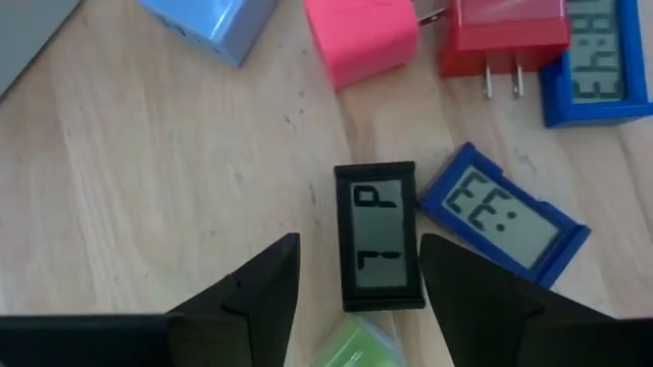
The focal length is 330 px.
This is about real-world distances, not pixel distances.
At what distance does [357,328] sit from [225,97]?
0.399 feet

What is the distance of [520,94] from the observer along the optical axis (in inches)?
5.79

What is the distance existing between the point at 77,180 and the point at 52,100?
45 mm

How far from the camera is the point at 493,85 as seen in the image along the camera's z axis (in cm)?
15.0

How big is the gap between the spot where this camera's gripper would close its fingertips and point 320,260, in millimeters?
48

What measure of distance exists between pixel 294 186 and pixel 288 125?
0.095 ft

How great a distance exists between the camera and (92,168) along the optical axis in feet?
0.540

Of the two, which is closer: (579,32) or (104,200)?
(579,32)

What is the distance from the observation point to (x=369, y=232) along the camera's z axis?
139 millimetres

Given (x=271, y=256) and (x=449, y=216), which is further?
(x=449, y=216)

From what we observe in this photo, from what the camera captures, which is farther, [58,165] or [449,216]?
[58,165]

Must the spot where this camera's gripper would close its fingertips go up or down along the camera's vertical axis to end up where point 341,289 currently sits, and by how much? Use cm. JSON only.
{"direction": "down", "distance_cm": 2.4}

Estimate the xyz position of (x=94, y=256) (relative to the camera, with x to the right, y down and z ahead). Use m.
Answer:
(-0.117, 0.035, 0.162)

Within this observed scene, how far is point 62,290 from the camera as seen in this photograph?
16.3 centimetres

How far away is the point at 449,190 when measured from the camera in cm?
13.7

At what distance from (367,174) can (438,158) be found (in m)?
0.036

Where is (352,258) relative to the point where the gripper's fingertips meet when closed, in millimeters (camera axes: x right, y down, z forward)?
(0, 11, 29)

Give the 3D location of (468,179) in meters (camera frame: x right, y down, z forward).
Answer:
(0.058, -0.003, 0.137)

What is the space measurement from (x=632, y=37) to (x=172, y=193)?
0.210m

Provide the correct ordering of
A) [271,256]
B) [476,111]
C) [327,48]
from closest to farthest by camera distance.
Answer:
[271,256] → [327,48] → [476,111]

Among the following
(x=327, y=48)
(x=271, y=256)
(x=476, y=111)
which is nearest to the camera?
(x=271, y=256)

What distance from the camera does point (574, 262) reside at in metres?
0.144

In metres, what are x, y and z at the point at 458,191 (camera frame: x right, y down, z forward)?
(0.054, 0.002, 0.137)

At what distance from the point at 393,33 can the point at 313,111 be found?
0.166 feet

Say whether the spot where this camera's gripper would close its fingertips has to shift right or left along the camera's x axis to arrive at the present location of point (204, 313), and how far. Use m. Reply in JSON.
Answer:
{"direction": "left", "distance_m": 0.032}

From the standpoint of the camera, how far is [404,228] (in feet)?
0.450

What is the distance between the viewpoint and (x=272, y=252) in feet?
0.292
